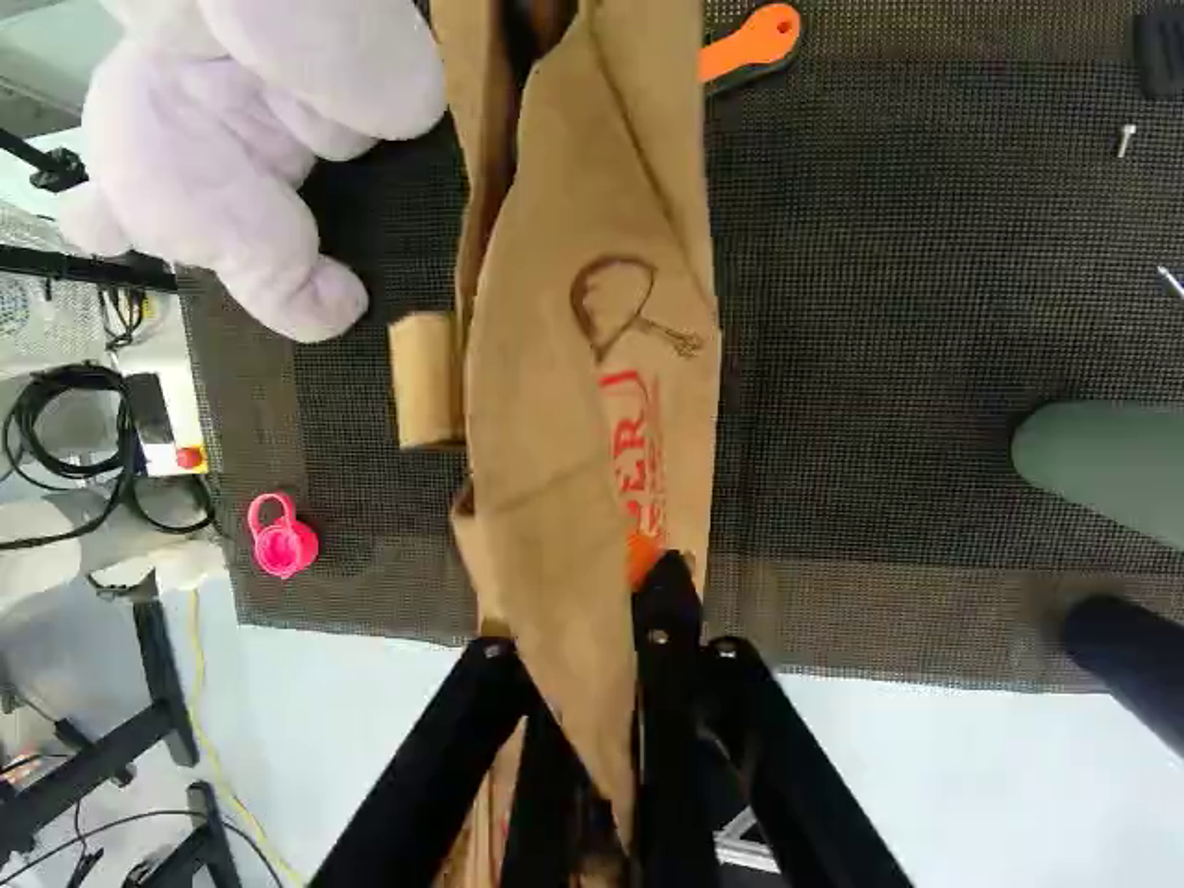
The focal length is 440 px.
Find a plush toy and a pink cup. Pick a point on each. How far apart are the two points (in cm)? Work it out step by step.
Plush toy: pixel (204, 147), depth ≈ 26.5 cm
Pink cup: pixel (285, 544), depth ≈ 43.4 cm
Gap in the image plane ≈ 28.6 cm
Depth gap = 43.4 - 26.5 = 16.9 cm
Total distance = √(gap in the image plane² + depth gap²) = √(28.6² + 16.9²) = 33.2 cm
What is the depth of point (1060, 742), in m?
1.099
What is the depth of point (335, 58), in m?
0.235
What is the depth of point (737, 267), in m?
0.357
